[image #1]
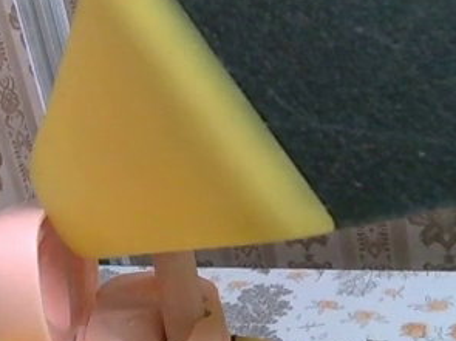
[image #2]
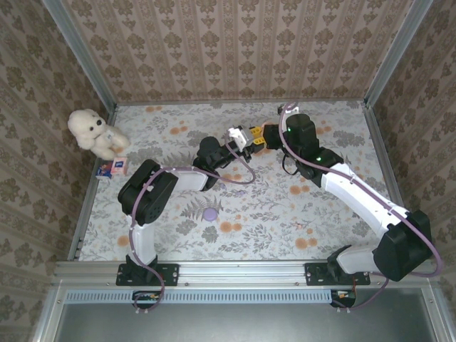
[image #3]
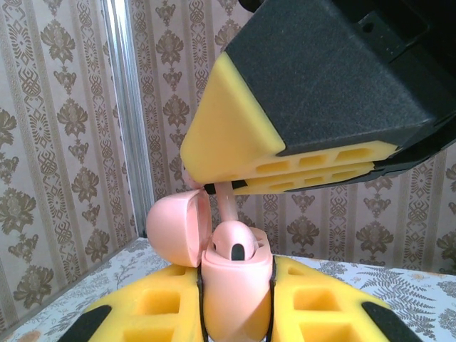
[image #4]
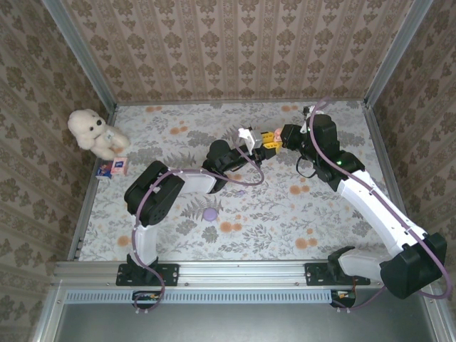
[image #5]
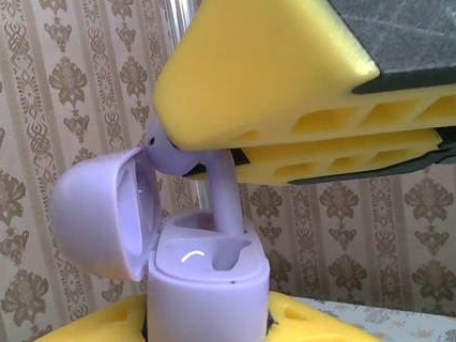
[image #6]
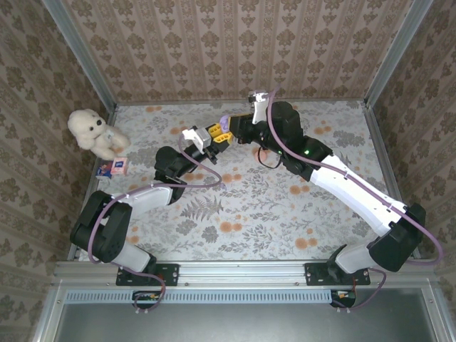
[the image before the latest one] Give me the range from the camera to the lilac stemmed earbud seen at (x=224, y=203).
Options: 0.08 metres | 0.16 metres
0.08 metres

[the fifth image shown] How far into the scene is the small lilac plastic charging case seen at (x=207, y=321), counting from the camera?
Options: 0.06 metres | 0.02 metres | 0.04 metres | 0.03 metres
0.06 metres

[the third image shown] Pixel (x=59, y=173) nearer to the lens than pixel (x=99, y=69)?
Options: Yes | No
Yes

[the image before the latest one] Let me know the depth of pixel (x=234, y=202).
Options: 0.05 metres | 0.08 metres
0.08 metres

